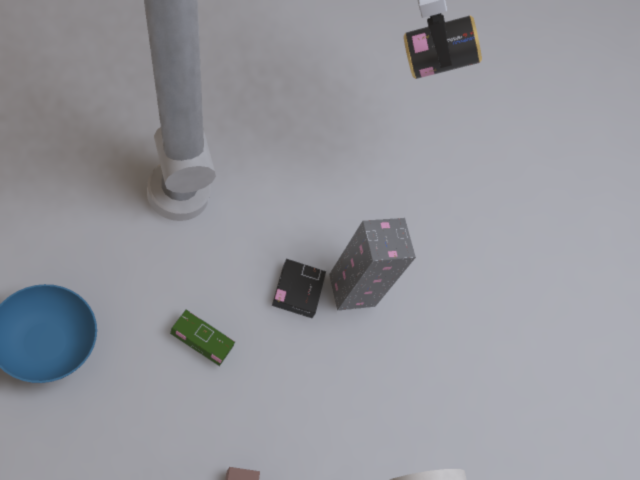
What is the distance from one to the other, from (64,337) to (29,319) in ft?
0.20

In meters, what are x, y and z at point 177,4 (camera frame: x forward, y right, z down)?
(0.919, -0.169, -0.279)

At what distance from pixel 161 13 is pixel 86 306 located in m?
0.51

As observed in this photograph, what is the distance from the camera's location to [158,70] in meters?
1.04

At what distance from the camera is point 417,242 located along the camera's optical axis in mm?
1482

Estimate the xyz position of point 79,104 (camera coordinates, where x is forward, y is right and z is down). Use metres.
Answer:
(1.436, -0.445, -0.251)

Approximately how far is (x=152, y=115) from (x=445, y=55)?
0.59 meters

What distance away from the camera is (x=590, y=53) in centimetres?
184.0

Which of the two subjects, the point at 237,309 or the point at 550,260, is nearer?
the point at 237,309

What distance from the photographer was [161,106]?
44.20 inches

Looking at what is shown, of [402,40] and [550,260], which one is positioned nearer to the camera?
[550,260]

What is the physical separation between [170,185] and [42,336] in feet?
1.03

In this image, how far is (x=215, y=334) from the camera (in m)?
1.27

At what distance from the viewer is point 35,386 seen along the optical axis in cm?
119.3

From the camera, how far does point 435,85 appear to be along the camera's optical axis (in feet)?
5.49

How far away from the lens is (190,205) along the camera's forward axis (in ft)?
4.46

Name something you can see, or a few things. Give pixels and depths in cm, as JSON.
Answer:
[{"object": "box", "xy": [299, 288], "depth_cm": 134.8}]

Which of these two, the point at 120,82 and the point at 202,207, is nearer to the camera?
the point at 202,207
